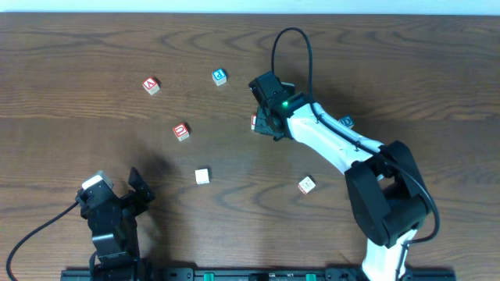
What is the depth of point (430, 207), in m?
0.497
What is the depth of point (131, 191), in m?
0.708
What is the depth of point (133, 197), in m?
0.712
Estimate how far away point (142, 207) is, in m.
0.739
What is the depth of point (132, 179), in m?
0.730
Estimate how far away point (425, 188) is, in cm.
49.1
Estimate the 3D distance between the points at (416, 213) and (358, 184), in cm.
10.1
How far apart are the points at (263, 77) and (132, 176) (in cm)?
33.9
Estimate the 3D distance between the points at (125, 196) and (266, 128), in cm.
33.8
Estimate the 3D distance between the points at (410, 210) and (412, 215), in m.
0.009
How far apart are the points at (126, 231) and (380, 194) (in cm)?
42.6
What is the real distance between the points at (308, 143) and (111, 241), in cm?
36.7
